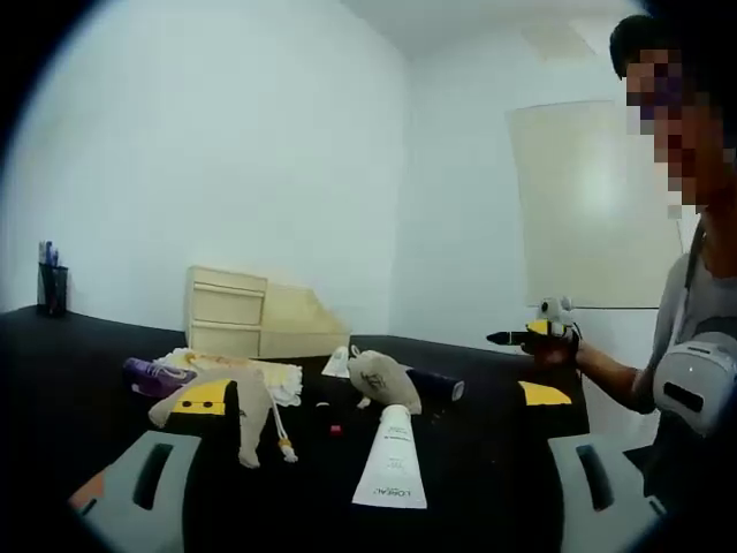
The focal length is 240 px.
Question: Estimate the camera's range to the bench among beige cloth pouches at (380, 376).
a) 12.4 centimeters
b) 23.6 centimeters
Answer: b

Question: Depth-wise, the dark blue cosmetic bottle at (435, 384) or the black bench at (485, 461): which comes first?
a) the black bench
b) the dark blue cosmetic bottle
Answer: a

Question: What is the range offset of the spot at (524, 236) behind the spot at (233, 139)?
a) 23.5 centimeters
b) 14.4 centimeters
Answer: b

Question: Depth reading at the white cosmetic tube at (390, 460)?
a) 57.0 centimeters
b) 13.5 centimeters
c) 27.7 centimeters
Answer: b

